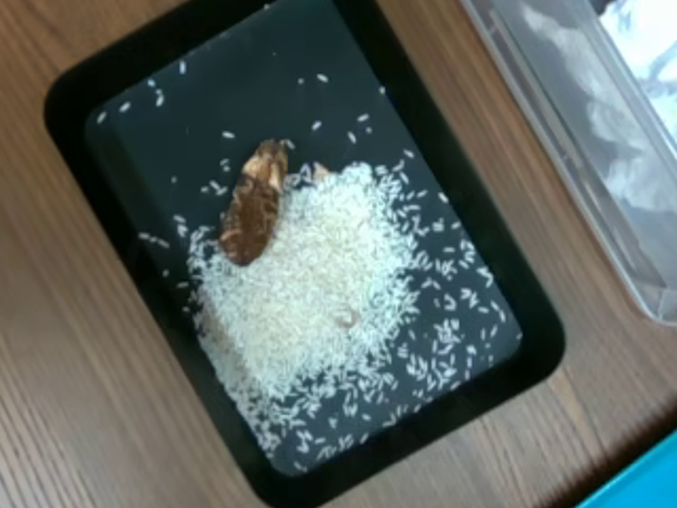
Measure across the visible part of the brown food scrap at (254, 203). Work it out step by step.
True size ≈ 7.3 cm
Edges: (235, 263), (276, 140)
Size in the image = √((276 − 235)² + (263 − 140)²) = 130 px
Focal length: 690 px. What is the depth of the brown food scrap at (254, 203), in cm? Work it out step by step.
Distance = focal length × true size / size in the image = 690 × 7.3 / 130 = 38.7 cm
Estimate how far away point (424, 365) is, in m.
0.401
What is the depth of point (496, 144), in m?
0.402
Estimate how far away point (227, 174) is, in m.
0.403
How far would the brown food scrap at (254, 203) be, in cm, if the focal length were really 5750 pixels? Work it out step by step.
Distance = focal length × true size / size in the image = 5750 × 7.3 / 130 = 322.9 cm
